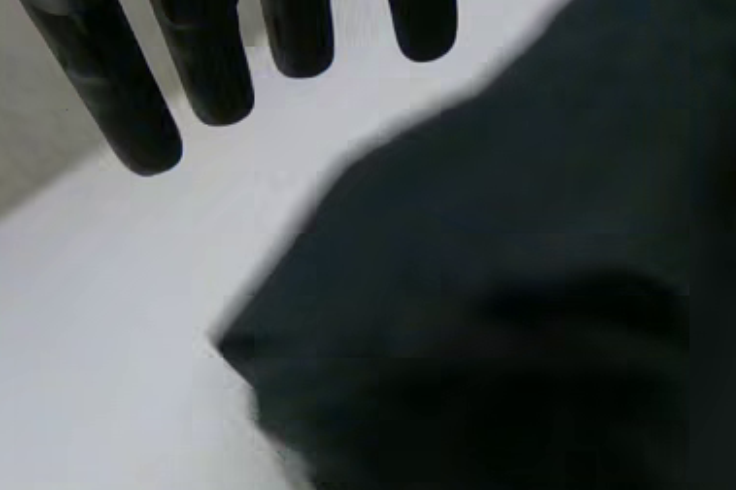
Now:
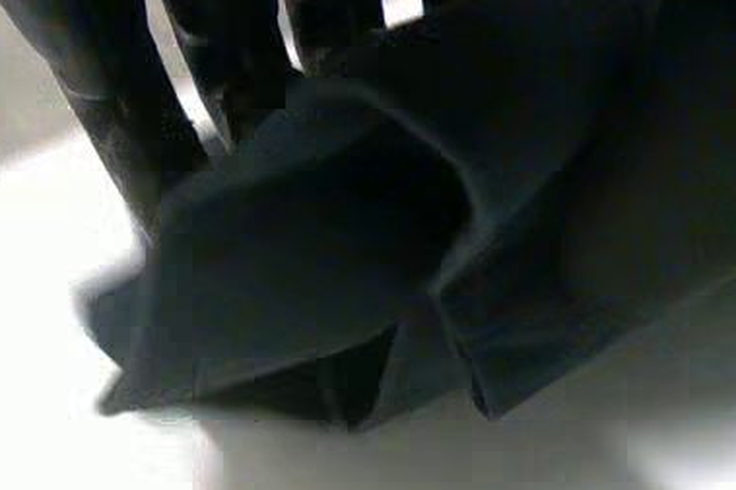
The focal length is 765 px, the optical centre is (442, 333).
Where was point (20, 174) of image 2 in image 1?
[95, 177]
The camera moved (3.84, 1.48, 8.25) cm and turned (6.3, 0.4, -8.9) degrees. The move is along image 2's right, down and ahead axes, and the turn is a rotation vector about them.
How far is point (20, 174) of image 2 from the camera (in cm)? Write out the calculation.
Match in image 1: (95, 177)
Lens distortion: small
Without the rotation = (95, 177) rotated by (-6.3, -0.4, 8.9) degrees = (117, 211)
Disparity in x = 117 - 20 = 97 px
Pixels from centre = 117 - 442 = -325 px
Depth = (focal length * move right - pixels from centre * move ahead) / disparity = (765 * 3.84 - (-325) * 8.25) / 97 = (2937.6 - (-2681.25)) / 97 = 5618.85 / 97 = 57.9 cm
